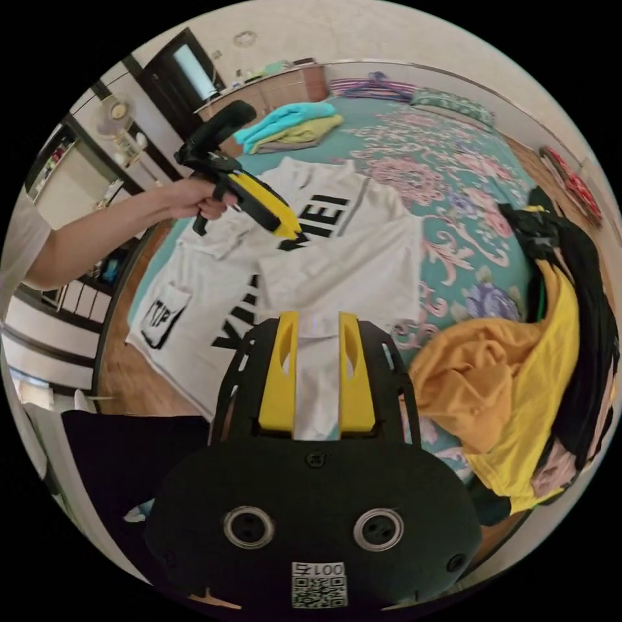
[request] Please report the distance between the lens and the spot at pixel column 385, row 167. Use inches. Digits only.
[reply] 12.6
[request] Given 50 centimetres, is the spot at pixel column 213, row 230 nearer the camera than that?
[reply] Yes
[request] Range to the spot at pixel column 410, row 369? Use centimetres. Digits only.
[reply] 18.2
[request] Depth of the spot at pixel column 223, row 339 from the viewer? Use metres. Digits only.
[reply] 0.260
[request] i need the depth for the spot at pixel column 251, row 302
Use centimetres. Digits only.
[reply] 27.2
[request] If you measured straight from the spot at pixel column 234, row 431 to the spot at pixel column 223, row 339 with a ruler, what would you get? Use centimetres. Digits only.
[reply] 23.3
